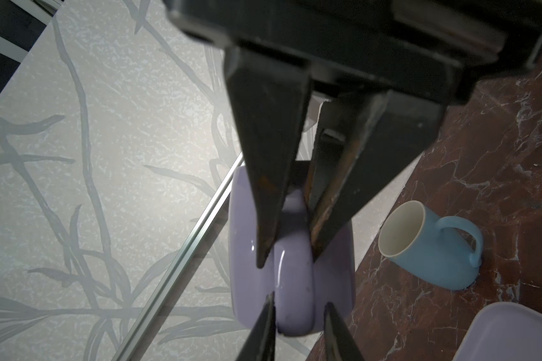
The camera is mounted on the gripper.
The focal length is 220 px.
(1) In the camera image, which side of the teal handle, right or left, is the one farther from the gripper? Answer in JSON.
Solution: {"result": "right"}
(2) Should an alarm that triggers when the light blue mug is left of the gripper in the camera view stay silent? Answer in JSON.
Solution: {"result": "yes"}
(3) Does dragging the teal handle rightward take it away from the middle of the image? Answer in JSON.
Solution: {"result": "yes"}
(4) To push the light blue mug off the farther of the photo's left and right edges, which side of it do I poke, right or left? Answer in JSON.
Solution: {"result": "right"}
